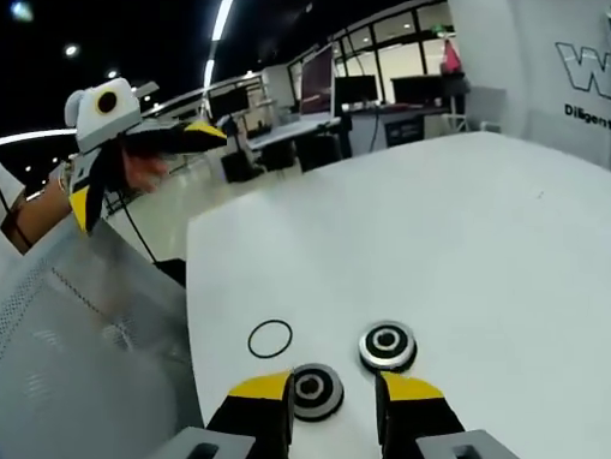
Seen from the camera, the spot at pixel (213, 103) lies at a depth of 2907mm.
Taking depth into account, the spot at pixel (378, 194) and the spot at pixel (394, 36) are 3799mm apart.
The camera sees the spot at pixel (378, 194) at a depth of 435mm.
